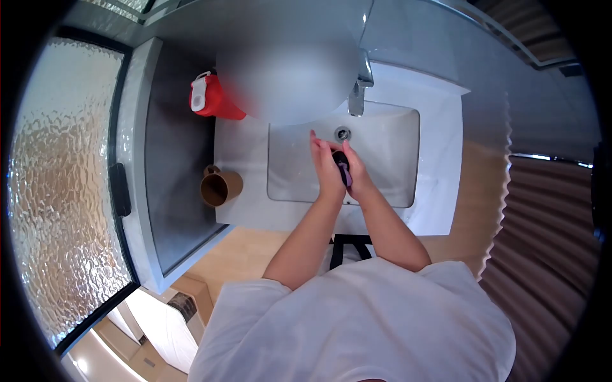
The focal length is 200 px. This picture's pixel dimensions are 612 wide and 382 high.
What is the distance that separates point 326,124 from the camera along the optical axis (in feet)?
2.110

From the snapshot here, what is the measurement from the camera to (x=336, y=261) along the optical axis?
1.495 ft

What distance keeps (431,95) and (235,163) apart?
63.0 cm

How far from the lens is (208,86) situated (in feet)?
1.076

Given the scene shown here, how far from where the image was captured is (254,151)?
54.3 centimetres

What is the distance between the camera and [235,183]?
55.6 cm

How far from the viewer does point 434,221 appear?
53.8cm

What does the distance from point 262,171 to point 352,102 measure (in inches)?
12.24

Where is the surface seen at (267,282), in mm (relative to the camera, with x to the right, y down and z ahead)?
(-80, 178, 348)

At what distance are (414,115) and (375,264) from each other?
1.427 feet

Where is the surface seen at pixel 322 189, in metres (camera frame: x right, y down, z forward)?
(0.028, -0.005, 0.391)

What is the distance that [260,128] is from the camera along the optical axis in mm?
533

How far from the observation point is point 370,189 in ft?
1.267

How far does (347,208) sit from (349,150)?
0.240 m

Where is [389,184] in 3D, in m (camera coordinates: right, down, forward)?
(0.262, -0.025, 0.594)

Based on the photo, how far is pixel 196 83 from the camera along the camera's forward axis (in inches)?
12.38
